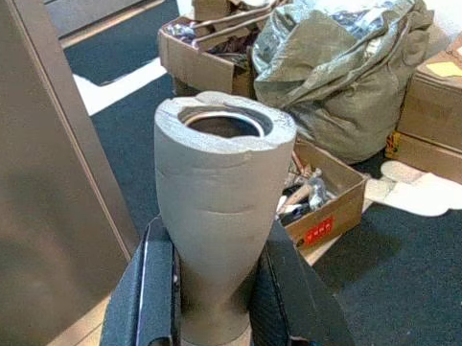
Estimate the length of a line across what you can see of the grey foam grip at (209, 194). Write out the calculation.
True span ≈ 5.4 cm
Edge pixels: (182, 324), (231, 96)
Span in pixels = √((231 - 182)² + (324 - 96)²) = 233 px
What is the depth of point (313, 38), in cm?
114.1
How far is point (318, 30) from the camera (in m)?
1.150
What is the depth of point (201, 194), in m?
0.068
